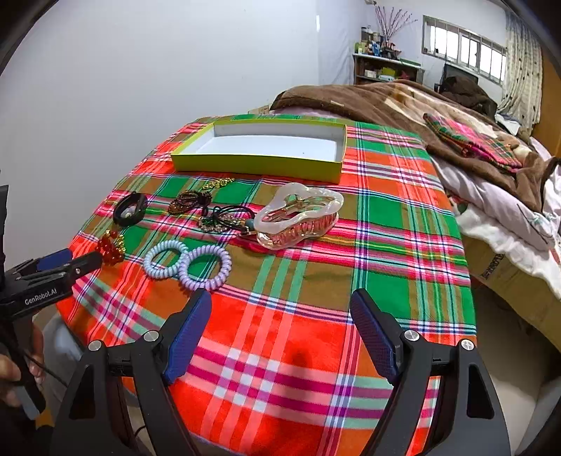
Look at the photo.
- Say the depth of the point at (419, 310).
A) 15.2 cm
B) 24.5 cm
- A
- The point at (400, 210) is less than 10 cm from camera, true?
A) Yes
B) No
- B
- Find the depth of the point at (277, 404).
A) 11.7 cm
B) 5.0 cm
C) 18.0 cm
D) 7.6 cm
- A
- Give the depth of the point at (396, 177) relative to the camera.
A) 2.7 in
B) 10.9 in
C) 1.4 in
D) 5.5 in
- B
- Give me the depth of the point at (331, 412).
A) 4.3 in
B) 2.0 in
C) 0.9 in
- A
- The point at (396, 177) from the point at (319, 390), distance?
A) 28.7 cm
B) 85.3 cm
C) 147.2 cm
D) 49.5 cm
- A
